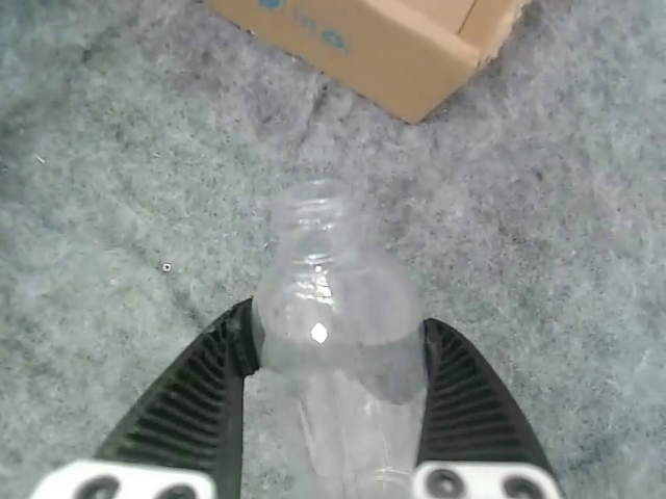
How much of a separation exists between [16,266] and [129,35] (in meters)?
0.088

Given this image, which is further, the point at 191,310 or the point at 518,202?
the point at 518,202

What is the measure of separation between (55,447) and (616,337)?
8.25 inches

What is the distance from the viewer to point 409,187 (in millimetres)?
179

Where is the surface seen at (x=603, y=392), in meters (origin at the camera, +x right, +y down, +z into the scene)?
(0.104, 0.057, 0.187)

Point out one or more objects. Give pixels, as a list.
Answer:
- uncapped bottle (331, 301)

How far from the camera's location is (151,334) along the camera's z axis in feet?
0.527

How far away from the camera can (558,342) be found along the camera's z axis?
186 millimetres

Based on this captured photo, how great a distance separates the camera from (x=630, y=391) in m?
0.189

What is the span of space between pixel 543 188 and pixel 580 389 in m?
0.081

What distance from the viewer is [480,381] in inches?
4.07

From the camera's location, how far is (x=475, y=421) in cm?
9.1

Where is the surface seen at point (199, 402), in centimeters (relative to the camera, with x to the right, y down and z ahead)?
(-2.9, 3.1, 9.6)

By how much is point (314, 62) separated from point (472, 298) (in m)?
0.106

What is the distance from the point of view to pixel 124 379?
0.158m

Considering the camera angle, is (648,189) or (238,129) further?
(648,189)

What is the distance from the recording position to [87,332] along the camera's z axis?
0.157 m

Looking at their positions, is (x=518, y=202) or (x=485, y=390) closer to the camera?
(x=485, y=390)
